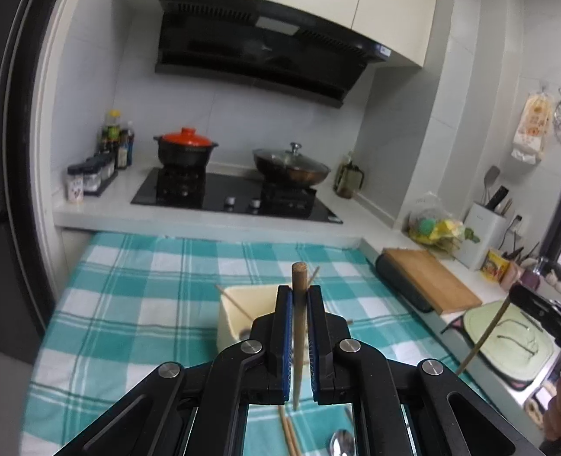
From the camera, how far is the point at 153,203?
757mm

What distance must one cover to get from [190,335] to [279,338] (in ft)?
1.366

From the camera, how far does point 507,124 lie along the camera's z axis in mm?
755

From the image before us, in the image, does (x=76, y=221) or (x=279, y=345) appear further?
(x=76, y=221)

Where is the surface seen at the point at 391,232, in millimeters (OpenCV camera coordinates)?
(451, 17, 1023)

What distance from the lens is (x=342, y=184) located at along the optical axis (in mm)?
1322

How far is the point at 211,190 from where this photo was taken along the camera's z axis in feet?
3.193

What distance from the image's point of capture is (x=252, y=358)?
8.5cm

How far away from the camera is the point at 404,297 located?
2.200 ft

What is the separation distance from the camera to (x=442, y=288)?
0.637 m

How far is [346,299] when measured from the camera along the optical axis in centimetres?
64.9

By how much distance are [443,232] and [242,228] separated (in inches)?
28.02

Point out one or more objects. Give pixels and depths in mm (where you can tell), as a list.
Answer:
- cream holder (229, 322): 347 mm
- hob (234, 194)
- checked cloth (126, 306): 453 mm
- dark chopstick (299, 328)
- spoon (342, 454)
- wooden board (433, 280): 664 mm

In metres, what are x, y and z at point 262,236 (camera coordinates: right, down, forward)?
(-0.054, 0.026, 0.795)

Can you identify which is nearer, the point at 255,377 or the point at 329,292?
the point at 255,377

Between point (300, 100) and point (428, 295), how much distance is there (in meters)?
1.025

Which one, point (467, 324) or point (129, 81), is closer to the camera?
point (467, 324)

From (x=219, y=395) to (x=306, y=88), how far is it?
3.989ft
